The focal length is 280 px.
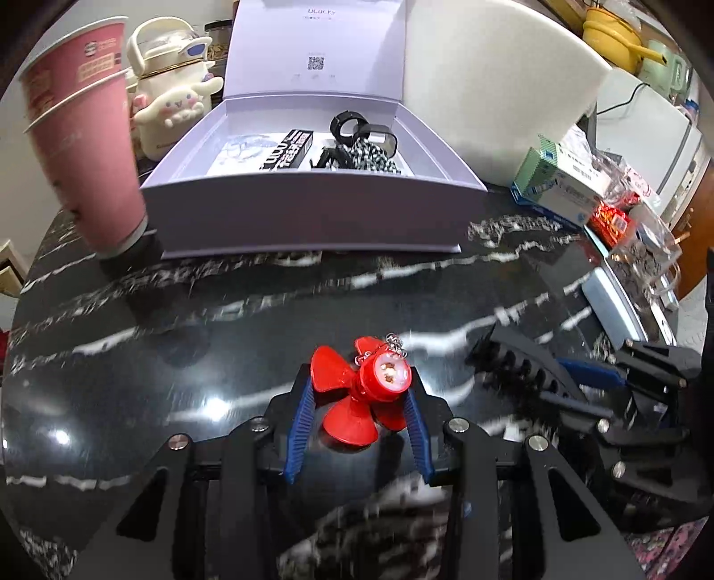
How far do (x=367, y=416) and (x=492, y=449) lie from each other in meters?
0.06

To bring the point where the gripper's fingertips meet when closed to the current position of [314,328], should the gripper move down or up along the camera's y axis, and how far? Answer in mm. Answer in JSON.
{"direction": "up", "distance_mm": 20}

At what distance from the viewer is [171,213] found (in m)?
0.13

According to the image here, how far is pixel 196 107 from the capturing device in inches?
7.65

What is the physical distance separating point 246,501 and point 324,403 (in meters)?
0.07

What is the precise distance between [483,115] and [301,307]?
292 mm

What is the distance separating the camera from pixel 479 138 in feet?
0.84

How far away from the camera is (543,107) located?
198 mm

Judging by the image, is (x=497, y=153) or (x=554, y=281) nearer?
(x=554, y=281)

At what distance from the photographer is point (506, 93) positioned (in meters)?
0.20

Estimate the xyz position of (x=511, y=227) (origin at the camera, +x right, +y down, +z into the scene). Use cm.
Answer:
(16.1, -7.8, 24.4)

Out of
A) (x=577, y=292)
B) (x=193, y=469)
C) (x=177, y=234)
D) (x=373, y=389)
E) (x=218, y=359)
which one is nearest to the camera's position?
(x=193, y=469)

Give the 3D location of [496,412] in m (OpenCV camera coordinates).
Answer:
(0.079, 0.062, 0.130)

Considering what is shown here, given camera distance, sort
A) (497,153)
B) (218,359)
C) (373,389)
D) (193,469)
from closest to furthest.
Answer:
(193,469) → (373,389) → (218,359) → (497,153)

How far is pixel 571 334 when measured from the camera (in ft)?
0.57

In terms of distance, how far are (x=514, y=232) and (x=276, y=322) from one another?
241 millimetres

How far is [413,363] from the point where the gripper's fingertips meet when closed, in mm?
33

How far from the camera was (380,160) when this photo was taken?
0.724 feet

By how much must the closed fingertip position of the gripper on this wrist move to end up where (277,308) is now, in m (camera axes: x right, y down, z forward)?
(-0.044, -0.031, 0.020)

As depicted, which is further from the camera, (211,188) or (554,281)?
(554,281)

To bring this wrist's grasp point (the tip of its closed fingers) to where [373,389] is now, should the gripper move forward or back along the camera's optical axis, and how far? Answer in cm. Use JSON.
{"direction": "back", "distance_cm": 3.1}

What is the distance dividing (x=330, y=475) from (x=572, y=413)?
128mm

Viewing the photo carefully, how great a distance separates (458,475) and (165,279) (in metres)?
0.19

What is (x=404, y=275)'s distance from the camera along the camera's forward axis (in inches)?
7.05

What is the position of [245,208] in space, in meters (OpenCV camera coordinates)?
(-0.065, -0.055, 0.145)

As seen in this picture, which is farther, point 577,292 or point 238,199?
point 577,292

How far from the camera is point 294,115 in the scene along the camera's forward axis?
0.28 meters
